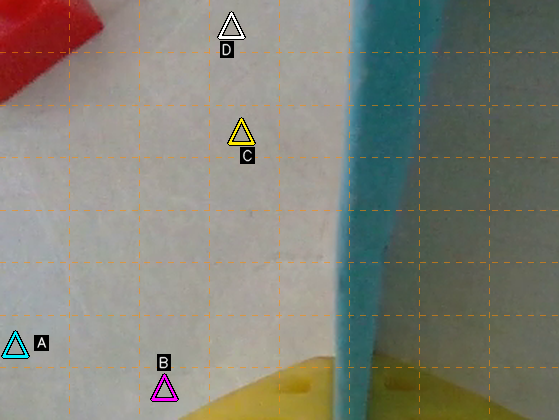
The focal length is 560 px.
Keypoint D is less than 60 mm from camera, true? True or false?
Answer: false
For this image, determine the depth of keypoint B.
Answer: about 129 mm
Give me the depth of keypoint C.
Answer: about 122 mm
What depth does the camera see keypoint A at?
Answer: about 137 mm
